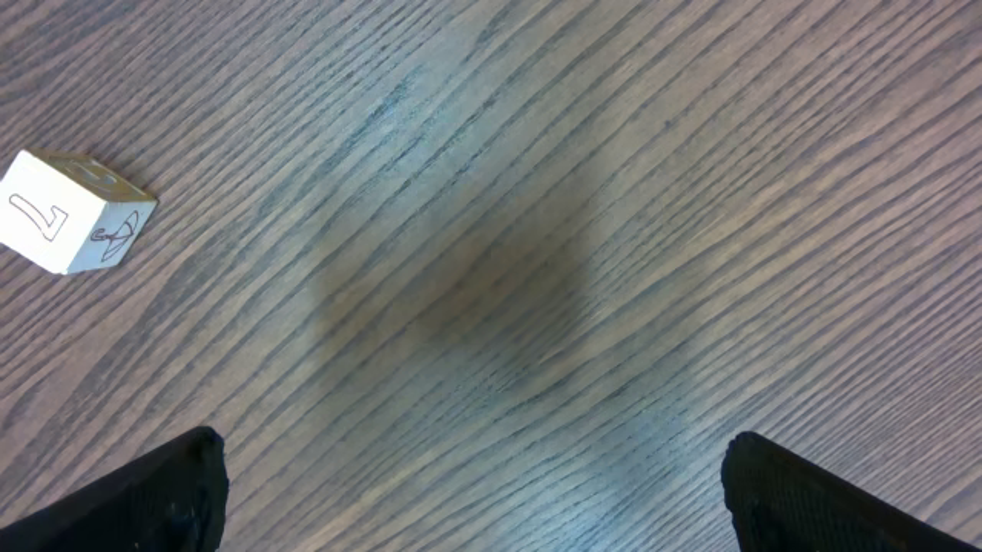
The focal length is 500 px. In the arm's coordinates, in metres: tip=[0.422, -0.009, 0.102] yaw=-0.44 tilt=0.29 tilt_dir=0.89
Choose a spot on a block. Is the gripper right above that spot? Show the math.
Block: pixel (77, 212)
Where the gripper would land: (468, 321)
Gap right in the image ≈ -0.128 m
Gap up in the image ≈ 0.045 m
Image right, in the arm's axes = (cos(yaw), sin(yaw)) = (cos(-0.44), sin(-0.44)) = (0.905, -0.426)
Image up, in the arm's axes = (-sin(yaw), cos(yaw)) = (0.426, 0.905)
Move = gap right × image right + gap up × image up = -0.128 × (0.905, -0.426) + 0.045 × (0.426, 0.905) = (-0.097, 0.095) m
Goal = tip + move = (0.422, -0.009) + (-0.097, 0.095) = (0.325, 0.086) m
Distance to move = √((-0.097)² + 0.095²) = 0.136 m
Lined up (within 0.02 m)? 0.136 ≥ 0.02, so no
